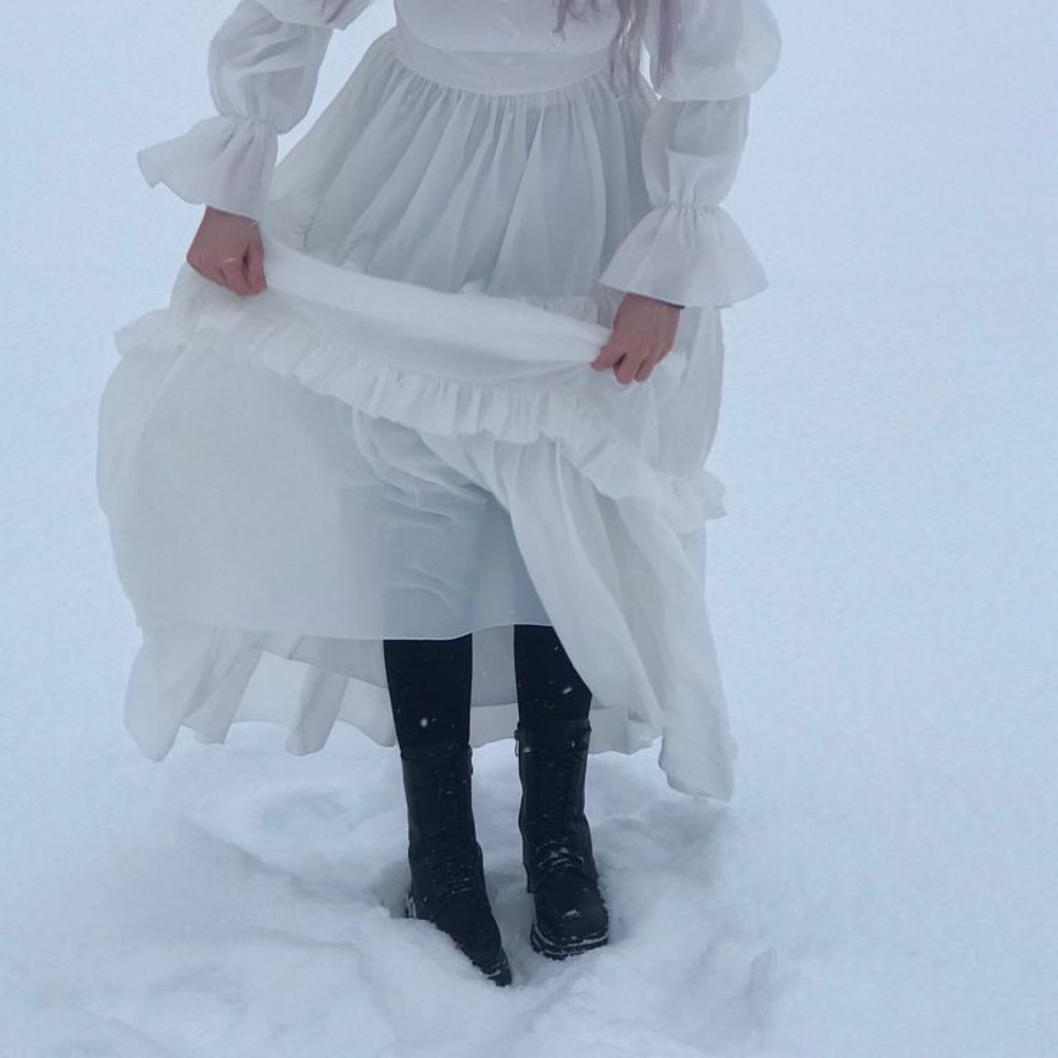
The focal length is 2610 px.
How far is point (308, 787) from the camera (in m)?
3.794
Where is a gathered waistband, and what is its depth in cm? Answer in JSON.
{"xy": [495, 65], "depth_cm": 326.3}
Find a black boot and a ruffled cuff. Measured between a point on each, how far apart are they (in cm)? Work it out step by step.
Black boot: at (450, 854), depth ~ 345.1 cm
Ruffled cuff: at (686, 258), depth ~ 322.5 cm
Difference across the image ~ 82.1 cm
Depth difference = 345.1 - 322.5 = 22.6 cm
Straight-line distance = sqrt(difference across the image**2 + depth difference**2) = sqrt(82.1**2 + 22.6**2) = 85.2 cm
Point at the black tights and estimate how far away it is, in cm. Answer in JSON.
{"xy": [449, 684], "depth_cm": 341.5}
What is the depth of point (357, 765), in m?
3.868
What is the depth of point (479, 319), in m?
3.208
